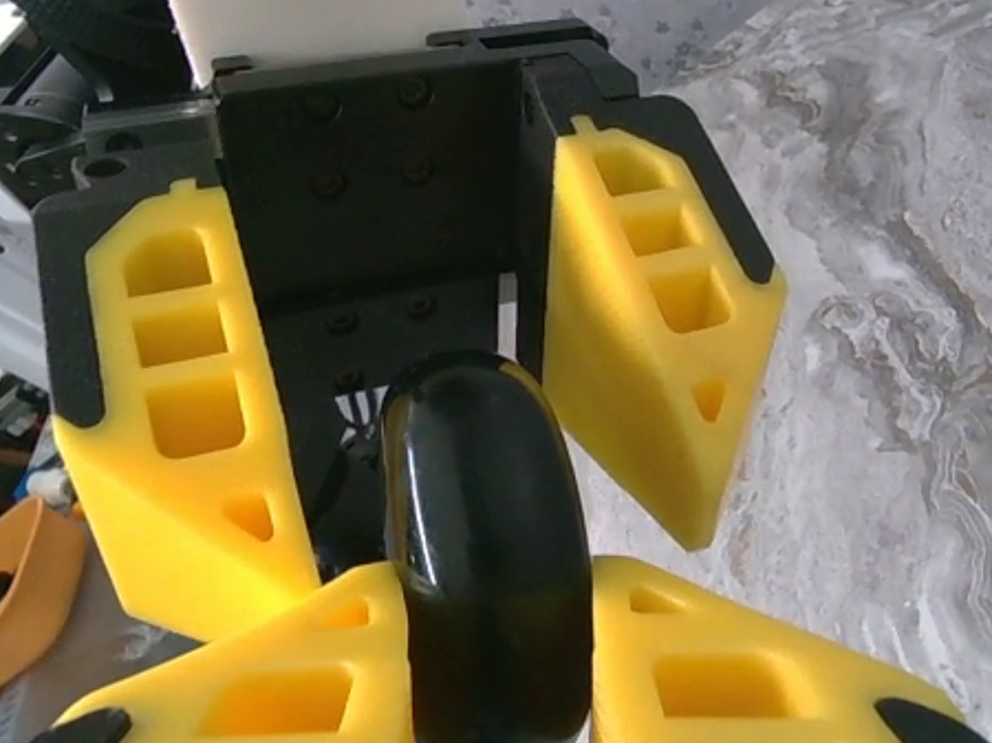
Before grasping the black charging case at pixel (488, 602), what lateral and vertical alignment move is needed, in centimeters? left by 0.1 cm, then up by 1.2 cm
